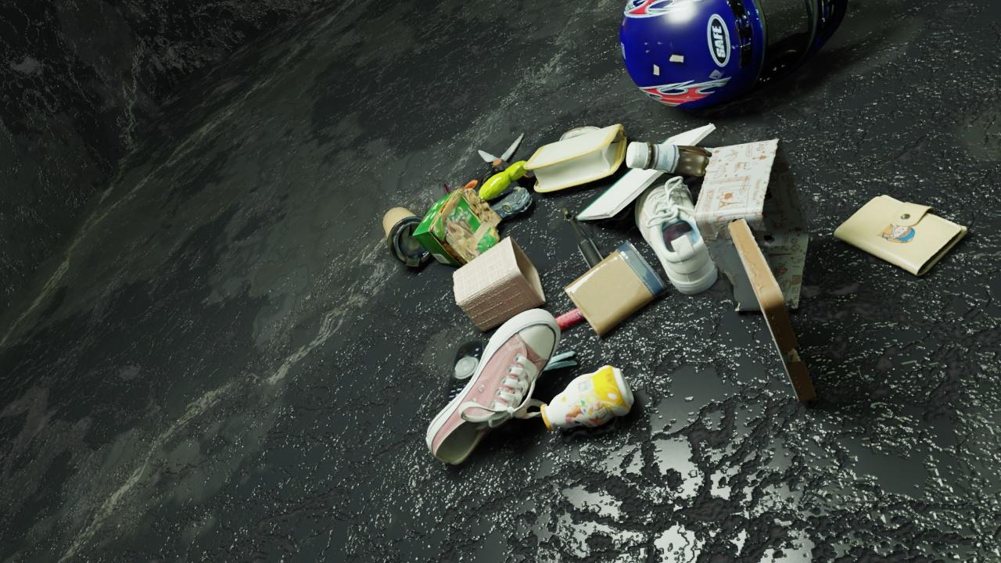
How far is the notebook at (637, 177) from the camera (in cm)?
110.5
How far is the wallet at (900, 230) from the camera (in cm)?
84.0
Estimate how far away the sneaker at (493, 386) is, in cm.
91.8
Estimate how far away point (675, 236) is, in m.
0.96
